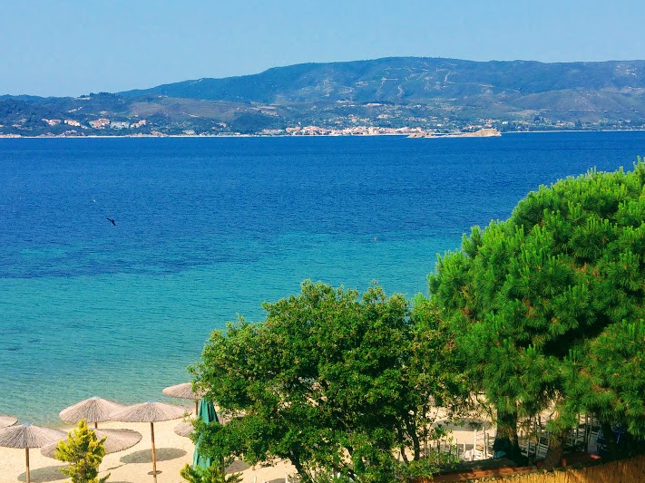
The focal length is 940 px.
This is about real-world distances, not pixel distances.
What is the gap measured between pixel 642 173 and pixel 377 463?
814cm

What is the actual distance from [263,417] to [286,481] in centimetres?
568

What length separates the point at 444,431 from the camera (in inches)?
549

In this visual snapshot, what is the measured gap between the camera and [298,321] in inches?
537

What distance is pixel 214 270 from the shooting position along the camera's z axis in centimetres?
5426

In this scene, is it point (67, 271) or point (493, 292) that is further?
point (67, 271)

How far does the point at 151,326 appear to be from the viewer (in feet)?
129

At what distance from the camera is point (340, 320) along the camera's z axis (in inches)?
528

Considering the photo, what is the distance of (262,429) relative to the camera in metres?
12.8

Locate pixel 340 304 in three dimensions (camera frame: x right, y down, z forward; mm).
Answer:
(272, 954, 13940)

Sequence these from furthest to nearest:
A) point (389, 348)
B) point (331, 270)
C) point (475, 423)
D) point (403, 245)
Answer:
point (403, 245) → point (331, 270) → point (475, 423) → point (389, 348)

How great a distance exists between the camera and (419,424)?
13.9m

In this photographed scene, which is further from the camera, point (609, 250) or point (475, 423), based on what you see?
point (475, 423)

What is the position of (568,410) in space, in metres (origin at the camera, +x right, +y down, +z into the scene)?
(3.49, 2.40, 13.18)

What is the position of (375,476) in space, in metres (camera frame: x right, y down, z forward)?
(0.70, 3.14, 12.37)

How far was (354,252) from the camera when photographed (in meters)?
60.6

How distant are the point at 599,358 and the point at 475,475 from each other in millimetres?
2503

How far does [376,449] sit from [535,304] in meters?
3.21

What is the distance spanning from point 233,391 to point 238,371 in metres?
0.31

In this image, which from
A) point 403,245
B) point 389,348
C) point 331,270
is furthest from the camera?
point 403,245

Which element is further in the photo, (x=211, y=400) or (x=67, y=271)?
(x=67, y=271)

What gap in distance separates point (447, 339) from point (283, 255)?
45810 millimetres

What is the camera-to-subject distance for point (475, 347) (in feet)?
44.8
